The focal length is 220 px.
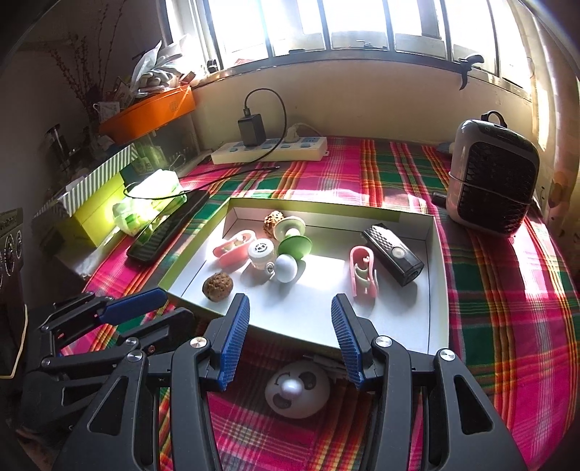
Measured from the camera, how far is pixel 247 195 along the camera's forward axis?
1.116ft

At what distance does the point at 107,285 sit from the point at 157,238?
112 mm

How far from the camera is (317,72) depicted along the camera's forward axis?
38.7 centimetres

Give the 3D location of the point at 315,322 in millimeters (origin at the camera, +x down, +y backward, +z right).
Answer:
(65, -175, 22)

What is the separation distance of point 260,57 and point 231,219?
0.433m

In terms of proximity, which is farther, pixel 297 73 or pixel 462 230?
pixel 297 73

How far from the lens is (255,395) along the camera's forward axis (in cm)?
13.8

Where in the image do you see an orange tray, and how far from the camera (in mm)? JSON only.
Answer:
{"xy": [148, 112], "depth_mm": 355}

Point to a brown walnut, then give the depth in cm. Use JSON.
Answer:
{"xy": [217, 286], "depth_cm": 18.8}

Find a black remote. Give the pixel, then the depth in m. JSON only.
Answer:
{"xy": [393, 253], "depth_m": 0.183}

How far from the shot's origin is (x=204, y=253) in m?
0.243

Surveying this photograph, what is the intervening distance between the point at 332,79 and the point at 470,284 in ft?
1.538

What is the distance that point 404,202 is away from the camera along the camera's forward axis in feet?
0.883

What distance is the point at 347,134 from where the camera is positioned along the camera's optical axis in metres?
0.472

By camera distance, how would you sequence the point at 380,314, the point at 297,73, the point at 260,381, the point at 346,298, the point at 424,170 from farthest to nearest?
the point at 297,73, the point at 424,170, the point at 380,314, the point at 260,381, the point at 346,298

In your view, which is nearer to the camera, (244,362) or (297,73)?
(244,362)

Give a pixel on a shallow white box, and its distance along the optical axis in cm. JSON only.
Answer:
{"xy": [437, 290], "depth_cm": 15.2}

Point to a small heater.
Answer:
[493,174]

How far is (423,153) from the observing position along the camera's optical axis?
381 millimetres

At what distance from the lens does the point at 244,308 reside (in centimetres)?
11.0

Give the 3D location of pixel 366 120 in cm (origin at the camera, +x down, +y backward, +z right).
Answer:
(-28.1, -43.3, 18.0)
